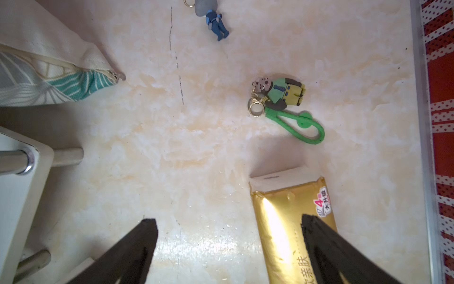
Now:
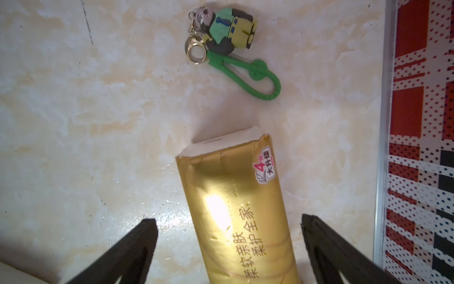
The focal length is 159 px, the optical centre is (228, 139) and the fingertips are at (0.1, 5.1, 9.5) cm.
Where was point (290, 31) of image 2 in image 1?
[330, 90]
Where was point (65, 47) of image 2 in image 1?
[165, 107]
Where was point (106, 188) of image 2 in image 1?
[181, 210]
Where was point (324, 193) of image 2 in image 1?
[370, 229]
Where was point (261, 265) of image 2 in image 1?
out of view
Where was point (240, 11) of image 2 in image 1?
[291, 79]
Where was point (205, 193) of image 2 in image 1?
[275, 221]
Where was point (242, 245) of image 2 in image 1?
[306, 268]
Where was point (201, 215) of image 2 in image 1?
[271, 239]
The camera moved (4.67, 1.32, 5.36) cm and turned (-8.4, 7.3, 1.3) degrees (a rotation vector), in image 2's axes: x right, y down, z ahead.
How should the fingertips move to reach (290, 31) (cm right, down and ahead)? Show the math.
Same point in image 1: (330, 90)
Lens distortion: small, but non-square pixels can throw off triangulation
Depth ≈ 19.1 cm
Right of the camera ≈ 7.4 cm
Down from the camera ≈ -12.1 cm
From the fingertips = (right, down, depth) − fingertips = (7.4, -12.1, 19.1) − (0.1, 5.1, 9.5) = (7.3, -17.2, 9.6) cm
Is that point where the fingertips would close? no
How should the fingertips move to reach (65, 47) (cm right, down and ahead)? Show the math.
Same point in image 1: (165, 107)
Lens distortion: small
With the camera's turn undone = (165, 107) rotated by (8.4, -7.3, -1.3) degrees = (136, 81)
Shift in x = 136 − 65 = 71 px
Pixels from centre = 136 − 228 = -92 px
Depth = (focal length × move right − pixels from centre × move ahead) / shift = (159 × 4.67 − (-92) × 5.36) / 71 = (742.53 − (-493.12)) / 71 = 1235.65 / 71 = 17.4 cm
Right of the camera ≈ -17.9 cm
Down from the camera ≈ -9.3 cm
From the fingertips = (right, down, depth) − fingertips = (-17.9, -9.3, 17.4) − (0.1, 5.1, 9.5) = (-18.0, -14.4, 7.9) cm
Is that point where the fingertips would close? no
